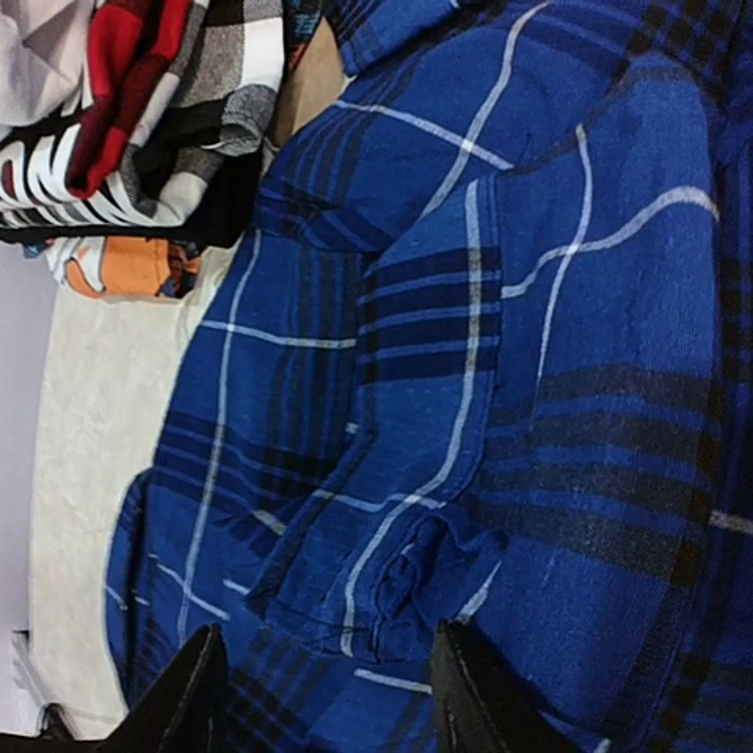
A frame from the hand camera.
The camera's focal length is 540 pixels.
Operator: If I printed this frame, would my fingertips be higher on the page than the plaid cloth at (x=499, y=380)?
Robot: No.
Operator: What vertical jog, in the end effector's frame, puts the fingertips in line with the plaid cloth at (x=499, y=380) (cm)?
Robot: Shift 2.6cm up.
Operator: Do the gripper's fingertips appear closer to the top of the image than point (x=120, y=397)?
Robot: No.
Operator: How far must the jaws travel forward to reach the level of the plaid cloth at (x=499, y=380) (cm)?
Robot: 6.6cm ahead.
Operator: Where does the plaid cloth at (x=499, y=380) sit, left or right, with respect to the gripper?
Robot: Going by the photo, right.
